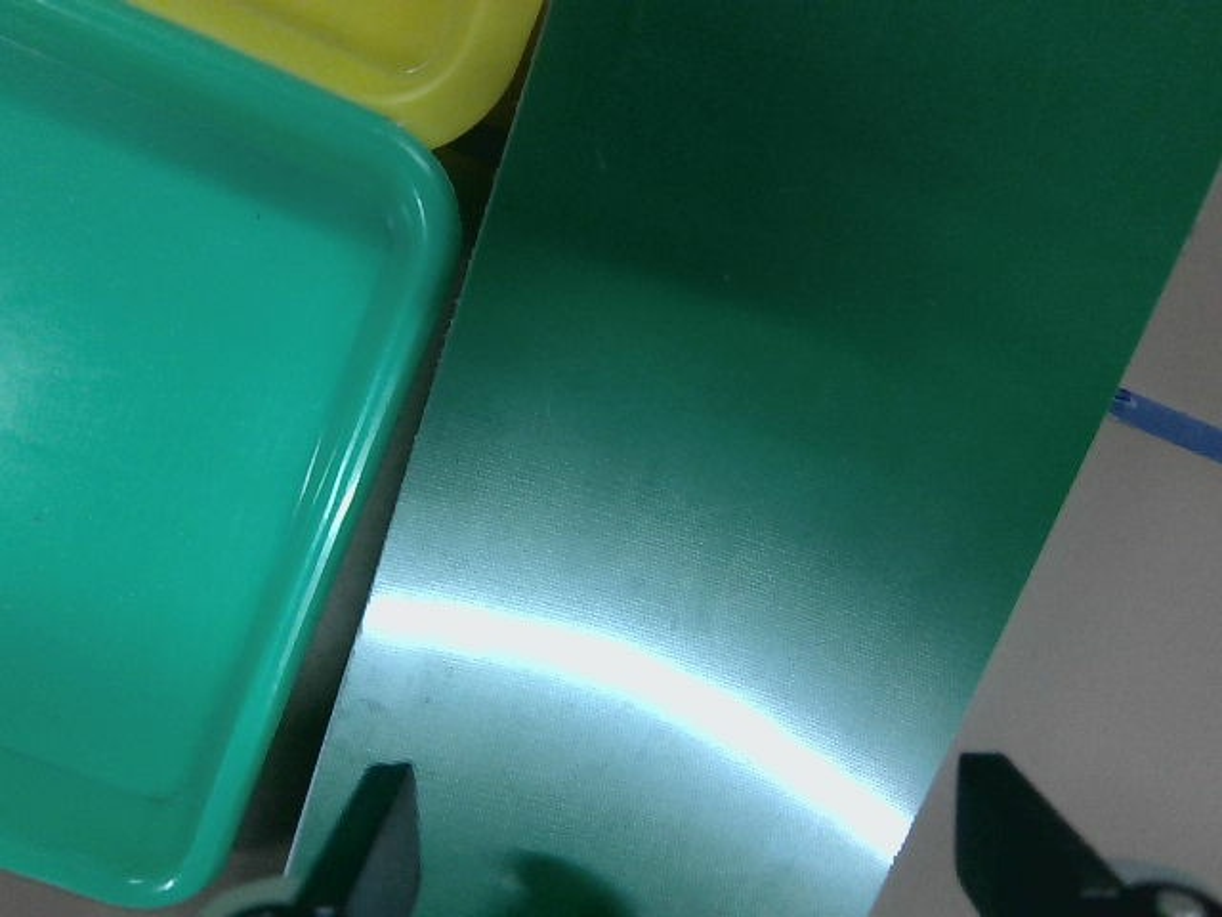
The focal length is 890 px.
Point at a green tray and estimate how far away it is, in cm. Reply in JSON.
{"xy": [226, 239], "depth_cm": 24.9}
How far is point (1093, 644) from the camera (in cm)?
30.1
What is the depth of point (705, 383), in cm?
20.3
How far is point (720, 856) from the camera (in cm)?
23.3
